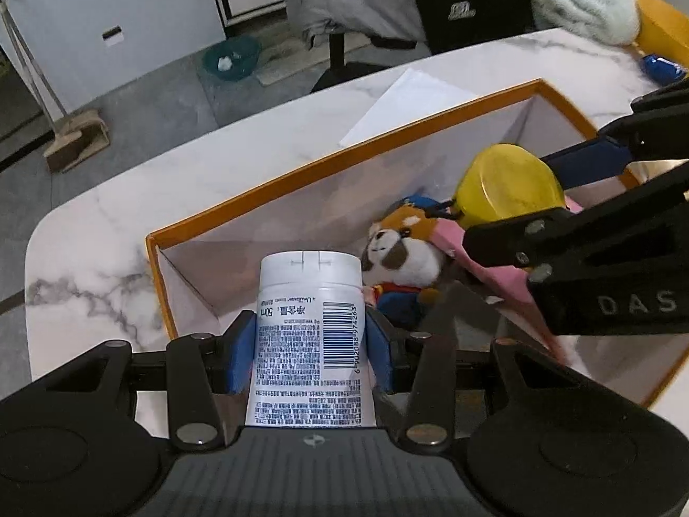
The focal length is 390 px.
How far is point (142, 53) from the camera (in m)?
1.371
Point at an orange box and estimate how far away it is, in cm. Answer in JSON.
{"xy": [340, 158], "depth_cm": 20.6}
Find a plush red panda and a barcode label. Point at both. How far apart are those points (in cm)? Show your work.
Plush red panda: pixel (400, 253), depth: about 22.6 cm
Barcode label: pixel (341, 336), depth: about 12.7 cm
Difference in the image plane: about 4.6 cm
Depth difference = 22.6 - 12.7 = 9.9 cm
Straight-line distance = sqrt(difference in the image plane^2 + depth difference^2) = sqrt(4.6^2 + 9.9^2) = 10.9 cm
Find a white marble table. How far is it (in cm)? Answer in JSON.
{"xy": [104, 242], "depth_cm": 31.9}
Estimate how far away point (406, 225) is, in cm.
23.6
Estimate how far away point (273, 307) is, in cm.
13.3
